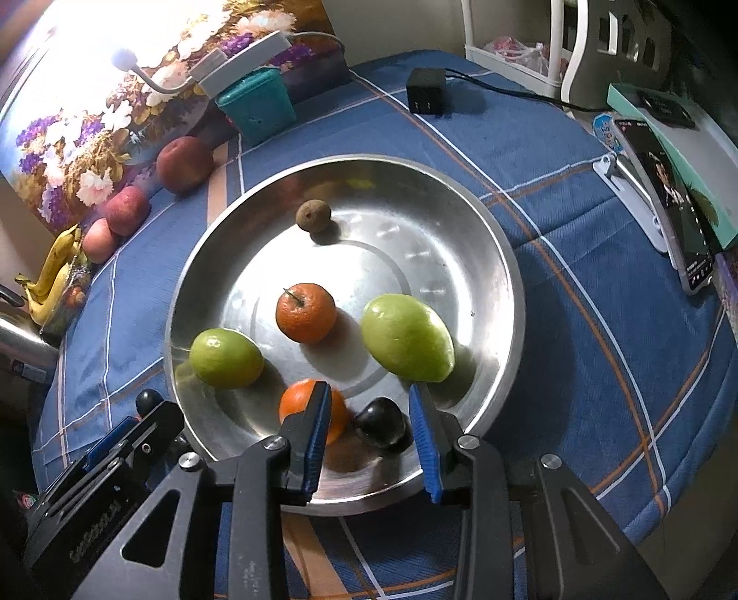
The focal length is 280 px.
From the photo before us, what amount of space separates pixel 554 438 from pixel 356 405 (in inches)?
4.66

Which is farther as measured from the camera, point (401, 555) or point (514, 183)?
point (514, 183)

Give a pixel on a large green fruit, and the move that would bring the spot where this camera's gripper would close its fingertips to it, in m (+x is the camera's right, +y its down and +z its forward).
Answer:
(406, 339), offset (0.017, -0.026, 0.001)

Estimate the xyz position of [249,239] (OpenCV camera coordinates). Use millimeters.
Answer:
(-97, -64, 211)

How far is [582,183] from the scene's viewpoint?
178 millimetres

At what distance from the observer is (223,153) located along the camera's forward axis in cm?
30.6

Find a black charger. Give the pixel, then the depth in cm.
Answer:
(427, 90), 21.5 cm

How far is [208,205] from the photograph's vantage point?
259 millimetres

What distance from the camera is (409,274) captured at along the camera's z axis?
0.592 ft

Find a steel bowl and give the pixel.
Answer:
(518, 296)

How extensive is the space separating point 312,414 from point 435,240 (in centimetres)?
13.8

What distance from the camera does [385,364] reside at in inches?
5.37

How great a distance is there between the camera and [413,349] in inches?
5.10

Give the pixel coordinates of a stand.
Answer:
(650, 229)

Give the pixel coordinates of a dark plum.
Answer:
(381, 423)

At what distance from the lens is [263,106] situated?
0.250 meters

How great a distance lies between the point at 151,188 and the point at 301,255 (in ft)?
1.160

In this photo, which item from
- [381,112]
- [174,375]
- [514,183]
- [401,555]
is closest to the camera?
[401,555]

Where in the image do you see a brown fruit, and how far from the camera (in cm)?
(314,216), 19.2 cm

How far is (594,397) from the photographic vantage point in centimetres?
12.5

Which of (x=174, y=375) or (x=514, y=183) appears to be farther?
(x=514, y=183)

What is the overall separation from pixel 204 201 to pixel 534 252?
12.98 inches

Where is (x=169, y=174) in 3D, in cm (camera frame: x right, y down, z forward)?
(-24.1, -17.3, 24.7)
